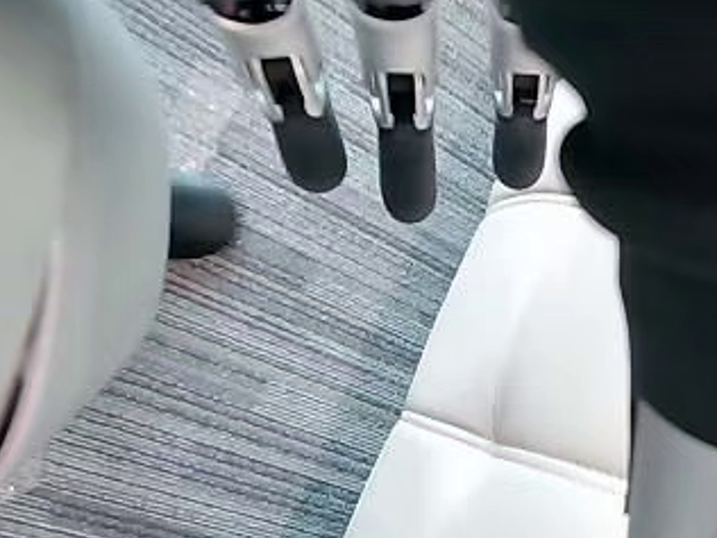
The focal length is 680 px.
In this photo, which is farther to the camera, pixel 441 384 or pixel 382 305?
pixel 382 305

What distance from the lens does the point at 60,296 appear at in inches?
6.43

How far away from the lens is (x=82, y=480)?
566mm

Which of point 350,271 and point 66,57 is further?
point 350,271

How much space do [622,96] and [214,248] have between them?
57.3 cm

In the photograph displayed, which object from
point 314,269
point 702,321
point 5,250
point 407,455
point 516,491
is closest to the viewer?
point 702,321

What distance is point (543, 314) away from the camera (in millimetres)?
394

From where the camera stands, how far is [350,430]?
2.066 ft

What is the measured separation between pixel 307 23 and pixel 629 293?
10.4 cm

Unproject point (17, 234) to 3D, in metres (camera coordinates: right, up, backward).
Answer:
(-0.061, 0.005, -0.148)

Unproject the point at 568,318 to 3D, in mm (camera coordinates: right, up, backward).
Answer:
(117, -27, -371)

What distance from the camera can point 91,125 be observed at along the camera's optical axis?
160 millimetres

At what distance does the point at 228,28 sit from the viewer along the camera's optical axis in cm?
14.1

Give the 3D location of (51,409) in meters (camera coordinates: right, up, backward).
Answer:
(-0.068, -0.033, -0.176)

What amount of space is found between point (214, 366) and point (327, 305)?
0.108m

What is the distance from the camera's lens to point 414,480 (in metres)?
0.444

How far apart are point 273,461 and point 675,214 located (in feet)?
1.920

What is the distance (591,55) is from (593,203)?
1.4 cm

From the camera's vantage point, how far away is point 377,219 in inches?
26.18

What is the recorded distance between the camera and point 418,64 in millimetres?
154

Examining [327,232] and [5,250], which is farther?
[327,232]

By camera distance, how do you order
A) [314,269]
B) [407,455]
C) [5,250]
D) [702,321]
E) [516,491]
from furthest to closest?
[314,269] → [407,455] → [516,491] → [5,250] → [702,321]

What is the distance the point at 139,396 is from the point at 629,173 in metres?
0.569
